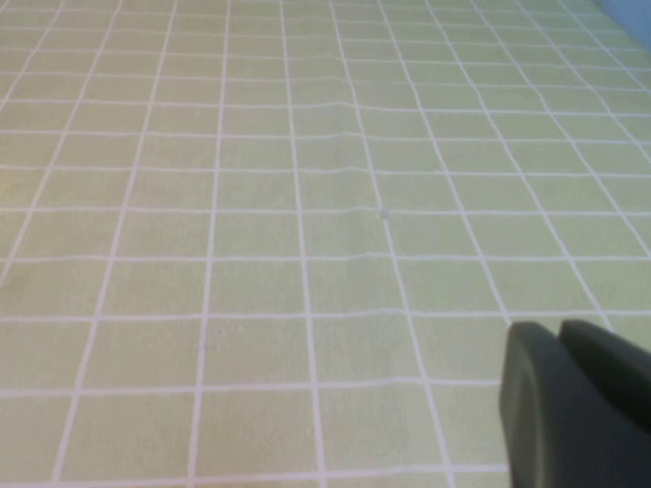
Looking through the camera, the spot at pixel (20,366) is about 30.0 cm away.
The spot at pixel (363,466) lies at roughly 26.9 cm from the camera.
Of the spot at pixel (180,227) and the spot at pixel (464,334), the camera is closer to the spot at pixel (464,334).
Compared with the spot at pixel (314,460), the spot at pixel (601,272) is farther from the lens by 11.8 cm.
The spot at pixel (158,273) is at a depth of 35.7 cm.
